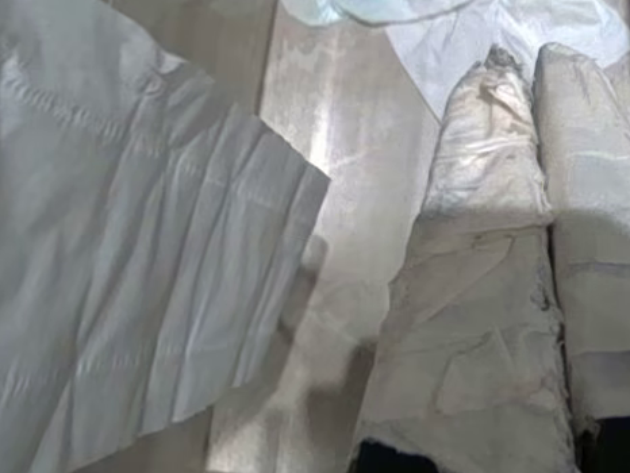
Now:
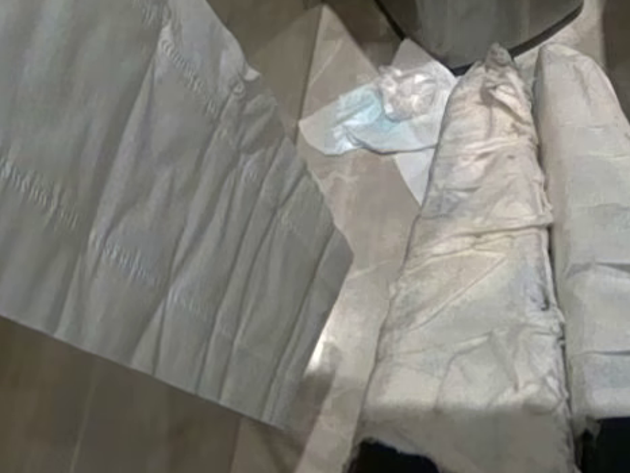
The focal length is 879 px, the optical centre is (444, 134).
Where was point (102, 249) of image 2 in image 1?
out of view
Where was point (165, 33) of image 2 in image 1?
[10, 69]
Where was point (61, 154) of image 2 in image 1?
out of view
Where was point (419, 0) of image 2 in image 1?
out of view
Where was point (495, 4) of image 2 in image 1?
out of view
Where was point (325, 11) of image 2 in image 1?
out of view
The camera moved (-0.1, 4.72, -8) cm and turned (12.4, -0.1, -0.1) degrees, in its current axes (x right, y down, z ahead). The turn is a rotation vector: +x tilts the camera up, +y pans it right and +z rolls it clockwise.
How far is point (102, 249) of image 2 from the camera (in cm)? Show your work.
Same point in image 1: out of view, so can't triangulate
Depth by eye ≈ 21.1 cm
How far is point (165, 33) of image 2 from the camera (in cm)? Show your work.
Same point in image 1: (10, 69)
Lens distortion: small
With the camera's turn undone = (10, 69) rotated by (-12.4, 0.1, 0.1) degrees = (9, 259)
Disparity in y = 259 - 33 = 226 px
Pixels from centre = 259 - 134 = 125 px
Depth = (focal length · move down - pixels from centre · move ahead) / disparity = (879 · 4.72 - 125 · (-8)) / 226 = (4148.88 - (-1000)) / 226 = 5148.88 / 226 = 22.8 cm
